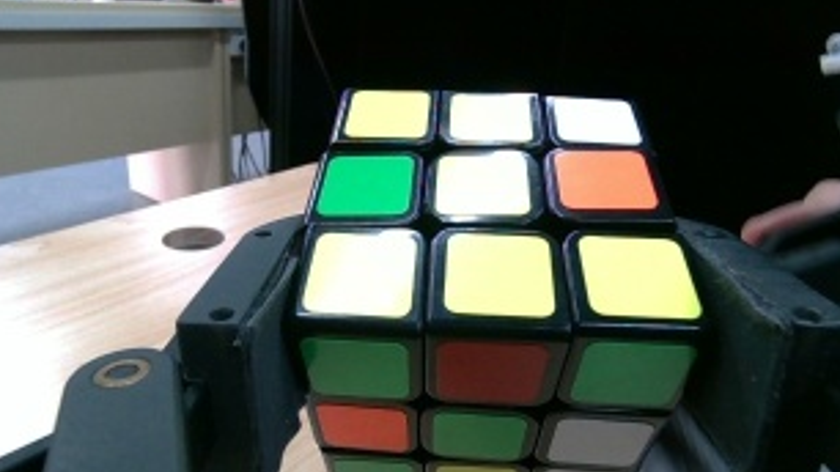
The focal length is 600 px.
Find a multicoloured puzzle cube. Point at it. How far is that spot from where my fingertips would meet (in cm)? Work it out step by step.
Where the fingertips would meet: pixel (475, 259), depth ≈ 11.2 cm
Multicoloured puzzle cube: pixel (498, 311), depth ≈ 8.2 cm
Forward = object depth − fingertip depth = 8.2 − 11.2 = -3.0 cm
Right of the fingertips ≈ 0.1 cm
Down from the fingertips ≈ 0.7 cm
Distance = √(forward² + right² + down²) = √((-3.0)² + 0.1² + 0.7²) = 3.1 cm
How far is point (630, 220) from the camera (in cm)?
9.3
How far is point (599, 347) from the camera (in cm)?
8.2
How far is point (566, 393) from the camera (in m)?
0.09
